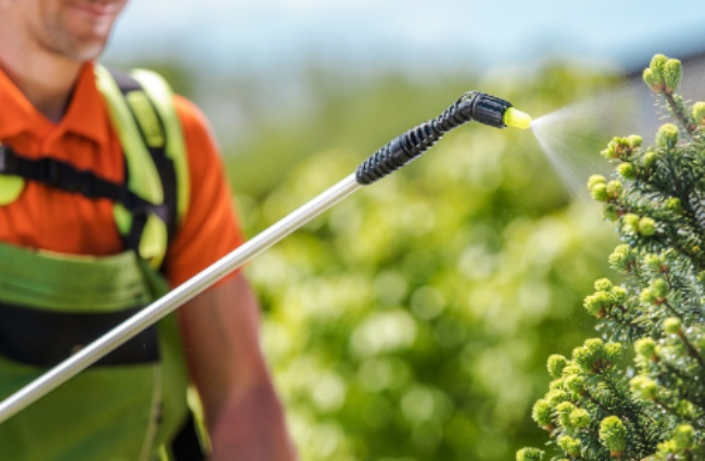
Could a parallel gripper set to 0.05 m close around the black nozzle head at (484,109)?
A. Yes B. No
A
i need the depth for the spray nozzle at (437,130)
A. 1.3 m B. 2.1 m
A
